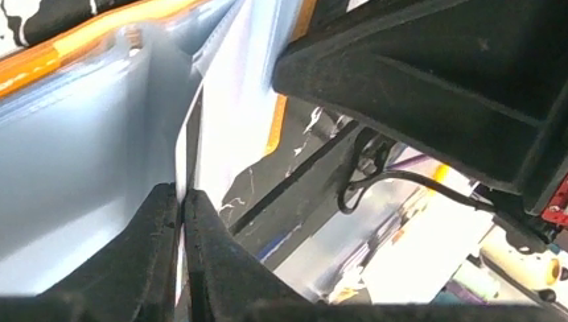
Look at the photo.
From where the camera sits, does the spot at (517,185) lie nearer than the spot at (340,126)?
Yes
Is the spot at (178,131) nearer the camera than the spot at (70,58), or is it the reverse?
The spot at (70,58)
The spot at (229,37) — depth? No need to be exact.
158 millimetres
Any idea how far the spot at (229,37) is from the spot at (180,127)? No need to be exact.
35 millimetres
Depth reading at the spot at (180,127)? No need to be exact.
136 millimetres
Depth of the spot at (559,159) from the viewer? No need to be exact.
156 millimetres
